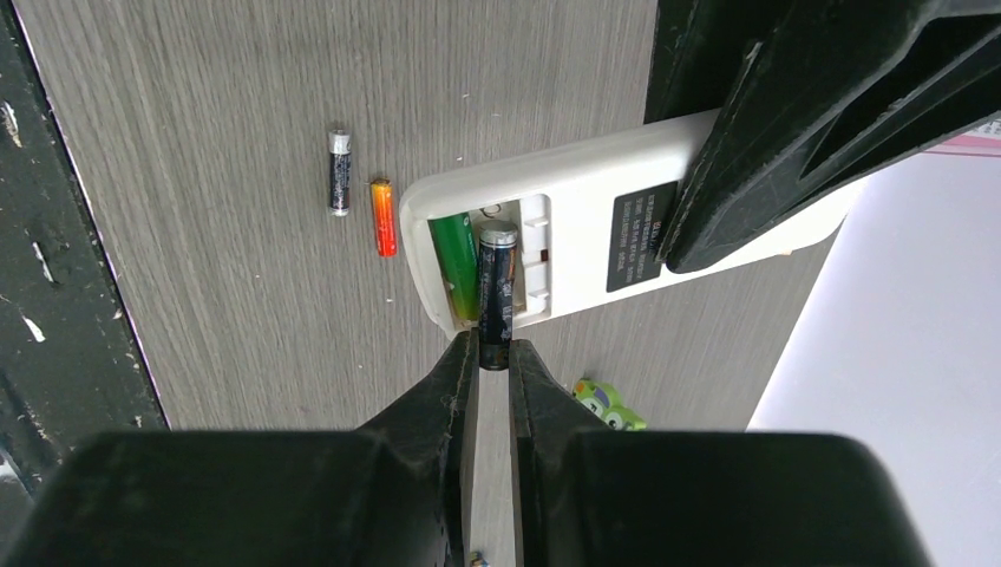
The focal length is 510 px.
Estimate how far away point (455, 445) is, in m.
0.073
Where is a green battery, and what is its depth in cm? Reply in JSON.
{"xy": [449, 264], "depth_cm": 12.8}
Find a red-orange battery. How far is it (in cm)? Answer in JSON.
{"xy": [383, 217], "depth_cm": 27.3}
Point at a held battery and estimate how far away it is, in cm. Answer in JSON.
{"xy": [496, 275], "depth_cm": 13.0}
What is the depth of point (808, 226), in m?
0.155
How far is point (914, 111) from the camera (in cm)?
10.9
